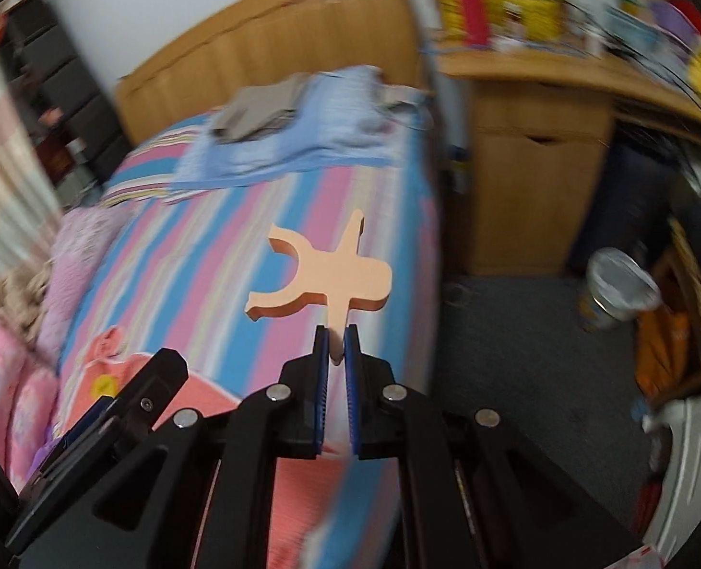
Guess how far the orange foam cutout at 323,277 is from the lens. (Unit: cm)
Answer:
12.9 cm
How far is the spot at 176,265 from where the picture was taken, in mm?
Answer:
608 mm
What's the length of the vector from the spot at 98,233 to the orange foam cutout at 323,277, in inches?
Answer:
41.6 in
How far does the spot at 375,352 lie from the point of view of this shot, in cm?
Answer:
38.6 cm
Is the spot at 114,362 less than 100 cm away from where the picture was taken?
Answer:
yes
